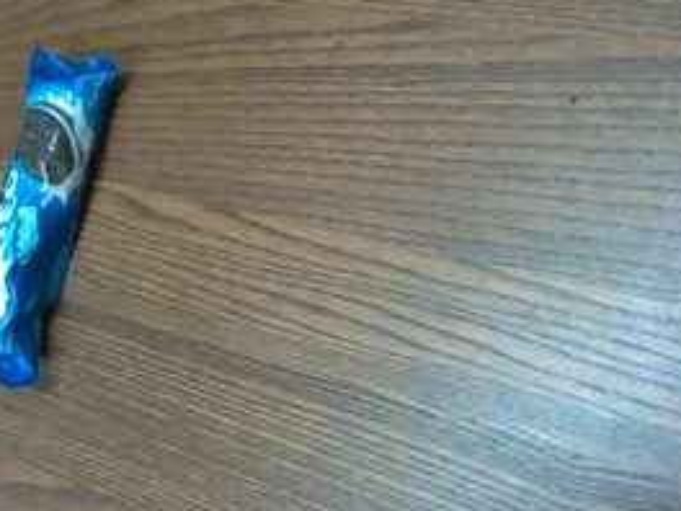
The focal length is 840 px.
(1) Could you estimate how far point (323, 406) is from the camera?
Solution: 417 mm
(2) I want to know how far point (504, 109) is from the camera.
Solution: 416 mm
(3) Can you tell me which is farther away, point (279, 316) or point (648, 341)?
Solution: point (279, 316)
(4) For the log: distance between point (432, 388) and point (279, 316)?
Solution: 87 mm
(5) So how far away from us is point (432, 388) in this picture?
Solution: 402 mm
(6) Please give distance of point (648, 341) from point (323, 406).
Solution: 153 mm
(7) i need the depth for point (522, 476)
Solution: 381 mm
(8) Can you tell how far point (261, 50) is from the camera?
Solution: 470 mm
